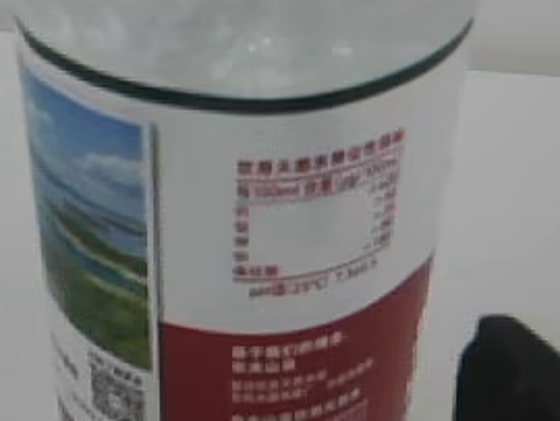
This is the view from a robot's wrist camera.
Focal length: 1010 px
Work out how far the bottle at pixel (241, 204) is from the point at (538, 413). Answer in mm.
About 42 millimeters

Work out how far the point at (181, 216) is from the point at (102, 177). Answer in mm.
About 11 millimeters

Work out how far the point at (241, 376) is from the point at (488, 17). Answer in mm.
About 258 millimeters

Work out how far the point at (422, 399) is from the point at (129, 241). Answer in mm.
About 133 millimeters

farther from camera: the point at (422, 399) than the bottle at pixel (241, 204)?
Yes

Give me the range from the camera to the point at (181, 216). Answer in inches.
About 4.9 inches

